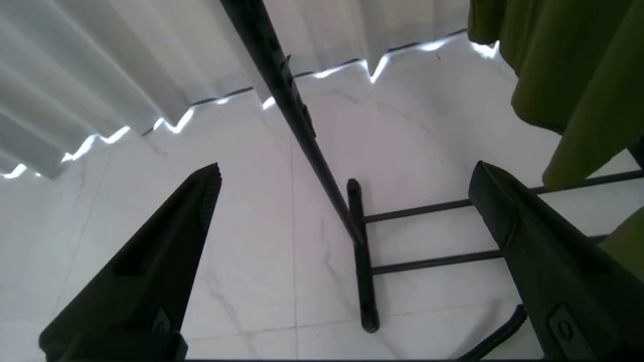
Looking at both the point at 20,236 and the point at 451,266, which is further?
the point at 20,236

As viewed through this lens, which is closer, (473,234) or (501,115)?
(473,234)

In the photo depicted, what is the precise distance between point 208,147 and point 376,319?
797mm

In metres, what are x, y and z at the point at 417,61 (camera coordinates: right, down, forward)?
(0.328, -0.411, 1.109)

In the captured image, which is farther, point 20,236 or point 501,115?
point 20,236

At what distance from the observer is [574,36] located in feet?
1.12

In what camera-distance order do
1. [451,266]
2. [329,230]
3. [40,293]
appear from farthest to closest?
[40,293] > [329,230] > [451,266]

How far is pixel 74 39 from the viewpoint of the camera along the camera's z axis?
953mm

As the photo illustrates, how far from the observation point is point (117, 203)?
3.742 ft

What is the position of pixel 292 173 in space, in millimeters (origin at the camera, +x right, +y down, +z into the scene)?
(-86, -28, 1009)

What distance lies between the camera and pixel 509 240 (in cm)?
19.5

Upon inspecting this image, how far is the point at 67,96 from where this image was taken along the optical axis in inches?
43.38

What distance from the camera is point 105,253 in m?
1.05

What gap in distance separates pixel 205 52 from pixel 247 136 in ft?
0.97

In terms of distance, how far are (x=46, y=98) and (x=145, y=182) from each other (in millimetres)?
422

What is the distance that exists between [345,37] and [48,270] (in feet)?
4.08

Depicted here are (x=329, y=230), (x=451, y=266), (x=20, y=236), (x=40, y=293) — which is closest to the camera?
(x=451, y=266)

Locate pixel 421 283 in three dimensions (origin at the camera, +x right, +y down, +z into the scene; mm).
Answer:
(236, 235, 767)

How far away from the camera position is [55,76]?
103.3 centimetres

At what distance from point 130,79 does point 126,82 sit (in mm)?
74

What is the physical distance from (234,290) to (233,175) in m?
0.37

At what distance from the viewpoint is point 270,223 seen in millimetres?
941

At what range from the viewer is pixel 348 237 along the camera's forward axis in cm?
85.6
